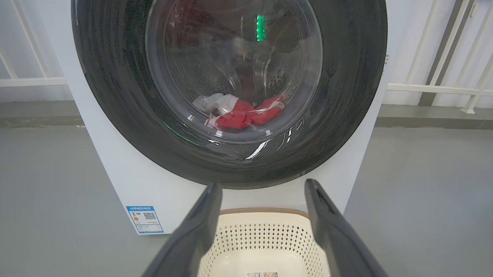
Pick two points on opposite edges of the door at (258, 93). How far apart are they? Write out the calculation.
Physical size: about 47.1 cm
Edges: (93, 93), (374, 93)
Size in the image = 374 - 93 = 281 px
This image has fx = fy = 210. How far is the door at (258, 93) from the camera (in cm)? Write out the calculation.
Depth = focal length * physical size / size in the image = 210 * 47.1 / 281 = 35.2 cm
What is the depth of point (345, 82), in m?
0.353
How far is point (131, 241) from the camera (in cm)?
56.7
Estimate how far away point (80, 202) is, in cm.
67.0
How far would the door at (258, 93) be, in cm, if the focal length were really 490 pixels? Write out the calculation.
Depth = focal length * physical size / size in the image = 490 * 47.1 / 281 = 82.1 cm
